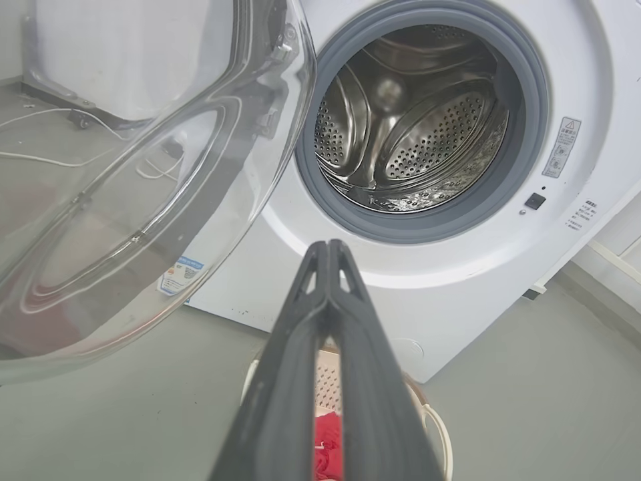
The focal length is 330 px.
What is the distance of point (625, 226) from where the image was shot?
151.5 centimetres

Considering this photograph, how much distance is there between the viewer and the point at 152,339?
60.6 cm

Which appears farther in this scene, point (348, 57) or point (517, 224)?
point (517, 224)

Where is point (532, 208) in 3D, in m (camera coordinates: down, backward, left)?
(-0.049, -0.482, -0.321)

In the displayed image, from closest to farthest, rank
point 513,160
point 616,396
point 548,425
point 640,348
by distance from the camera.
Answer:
point 513,160 → point 548,425 → point 616,396 → point 640,348

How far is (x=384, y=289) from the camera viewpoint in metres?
0.578

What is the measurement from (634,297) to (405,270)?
1.746 metres

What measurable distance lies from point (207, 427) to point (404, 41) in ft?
2.648

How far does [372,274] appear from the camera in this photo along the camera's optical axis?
1.889ft

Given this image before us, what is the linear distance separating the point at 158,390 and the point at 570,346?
4.289 feet

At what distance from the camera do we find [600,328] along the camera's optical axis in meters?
1.347

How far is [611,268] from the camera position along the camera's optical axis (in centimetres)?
158.9

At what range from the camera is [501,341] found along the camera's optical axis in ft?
3.278

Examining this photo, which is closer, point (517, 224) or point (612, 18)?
point (612, 18)

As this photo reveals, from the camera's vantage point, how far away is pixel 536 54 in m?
0.372

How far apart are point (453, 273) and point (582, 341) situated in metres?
1.061

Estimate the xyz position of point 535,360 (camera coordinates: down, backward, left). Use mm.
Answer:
(374, -994, -666)
